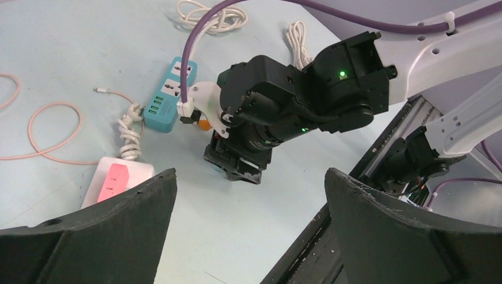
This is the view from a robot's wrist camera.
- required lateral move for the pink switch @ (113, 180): left
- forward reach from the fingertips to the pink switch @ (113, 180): 86 mm
